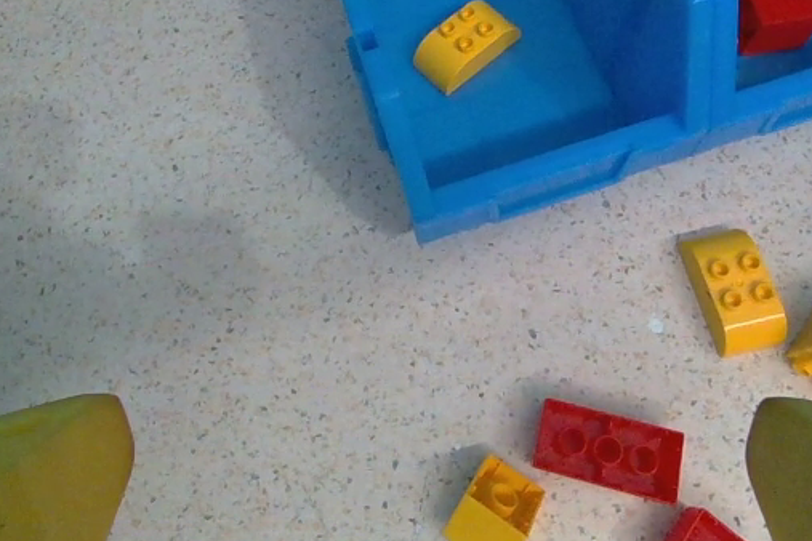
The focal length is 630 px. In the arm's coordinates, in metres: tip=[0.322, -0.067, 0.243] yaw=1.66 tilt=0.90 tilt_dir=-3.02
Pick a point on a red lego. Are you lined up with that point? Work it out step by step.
Red lego: at (607, 448)
Going straight down, the gripper lands at: (458, 470)
Error right in the picture ≈ 0.069 m
Error up in the picture ≈ 0.010 m
Picture right, in the arm's axes = (cos(yaw), sin(yaw)) = (cos(1.66), sin(1.66)) = (-0.089, 0.996)
Picture up, in the arm's axes = (-sin(yaw), cos(yaw)) = (-0.996, -0.089)
Move = error right × picture right + error up × picture up = 0.069 × (-0.089, 0.996) + 0.010 × (-0.996, -0.089) = (-0.016, 0.068) m
Goal = tip + move = (0.322, -0.067) + (-0.016, 0.068) = (0.306, 0.001) m
Distance to move = √((-0.016)² + 0.068²) = 0.070 m
Lined up (within 0.02 m)? 0.070 ≥ 0.02, so no
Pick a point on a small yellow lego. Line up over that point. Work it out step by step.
Small yellow lego: at (494, 511)
Going straight down, the gripper lands at: (458, 470)
Error right in the picture ≈ 0.017 m
Error up in the picture ≈ -0.017 m
Picture right, in the arm's axes = (cos(yaw), sin(yaw)) = (cos(1.66), sin(1.66)) = (-0.089, 0.996)
Picture up, in the arm's axes = (-sin(yaw), cos(yaw)) = (-0.996, -0.089)
Move = error right × picture right + error up × picture up = 0.017 × (-0.089, 0.996) + (-0.017) × (-0.996, -0.089) = (0.015, 0.018) m
Goal = tip + move = (0.322, -0.067) + (0.015, 0.018) = (0.337, -0.049) m
Distance to move = √(0.015² + 0.018²) = 0.023 m
Lined up already (within 0.02 m)? 0.023 ≥ 0.02, so no
